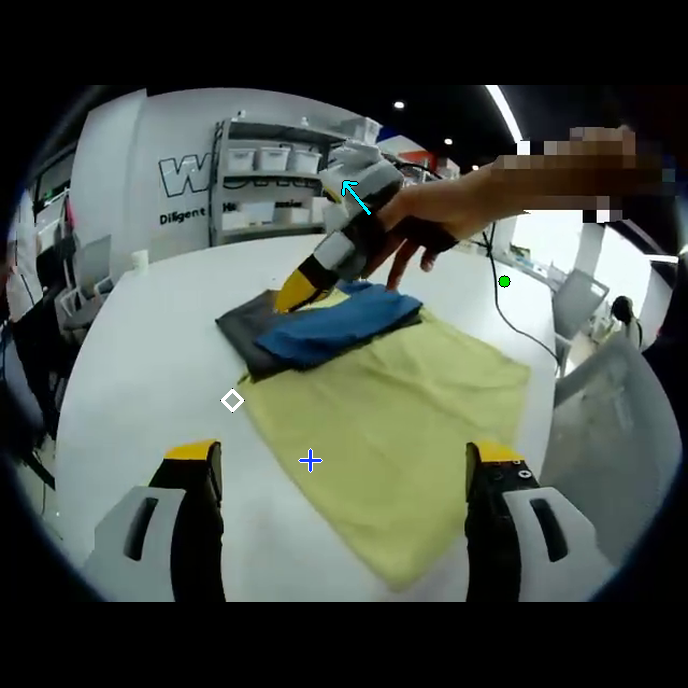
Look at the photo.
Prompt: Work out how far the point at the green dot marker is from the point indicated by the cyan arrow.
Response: The vector from the point at the green dot marker to the point indicated by the cyan arrow has a length of 1037 mm.

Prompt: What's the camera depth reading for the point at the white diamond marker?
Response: The camera sees the point at the white diamond marker at a depth of 206 mm.

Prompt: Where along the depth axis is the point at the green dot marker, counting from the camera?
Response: The depth at the point at the green dot marker is 877 mm.

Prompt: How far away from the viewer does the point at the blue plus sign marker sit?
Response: The distance between the camera and the point at the blue plus sign marker comes out to 167 mm.

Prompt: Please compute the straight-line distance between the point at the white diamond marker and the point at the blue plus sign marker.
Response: The direct distance between the point at the white diamond marker and the point at the blue plus sign marker works out to 102 mm.

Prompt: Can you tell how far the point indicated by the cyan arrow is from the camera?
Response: The camera sees the point indicated by the cyan arrow at a depth of 175 mm.

